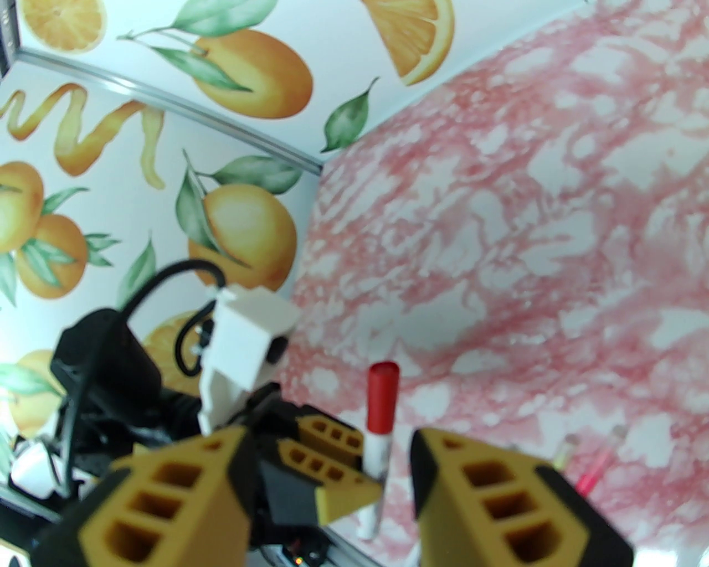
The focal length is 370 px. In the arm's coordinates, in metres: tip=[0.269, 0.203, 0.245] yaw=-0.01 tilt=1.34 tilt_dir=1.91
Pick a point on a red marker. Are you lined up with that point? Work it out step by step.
Red marker: pixel (383, 382)
Going straight down, the gripper lands at: (600, 441)
Error right in the picture ≈ -0.042 m
Error up in the picture ≈ 0.046 m
Picture right, in the arm's axes = (cos(yaw), sin(yaw)) = (cos(-0.01), sin(-0.01)) = (1.000, -0.010)
Picture up, in the arm's axes = (-sin(yaw), cos(yaw)) = (0.010, 1.000)
Move = error right * picture right + error up * picture up = -0.042 * (1.000, -0.010) + 0.046 * (0.010, 1.000) = (-0.042, 0.046) m
New position = tip + move = (0.269, 0.203) + (-0.042, 0.046) = (0.227, 0.249) m
Length of the move = sqrt((-0.042)^2 + 0.046^2) = 0.062 m
Lined up (within 0.02 m)? 0.062 >= 0.02, so no
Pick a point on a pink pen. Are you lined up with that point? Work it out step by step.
Pink pen: pixel (589, 479)
Going straight down, the gripper lands at: (600, 441)
Error right in the picture ≈ -0.010 m
Error up in the picture ≈ -0.027 m
Picture right, in the arm's axes = (cos(yaw), sin(yaw)) = (cos(-0.01), sin(-0.01)) = (1.000, -0.010)
Picture up, in the arm's axes = (-sin(yaw), cos(yaw)) = (0.010, 1.000)
Move = error right * picture right + error up * picture up = -0.010 * (1.000, -0.010) + (-0.027) * (0.010, 1.000) = (-0.010, -0.027) m
New position = tip + move = (0.269, 0.203) + (-0.010, -0.027) = (0.259, 0.176) m
Length of the move = sqrt((-0.010)^2 + (-0.027)^2) = 0.029 m
Lined up (within 0.02 m)? 0.029 >= 0.02, so no
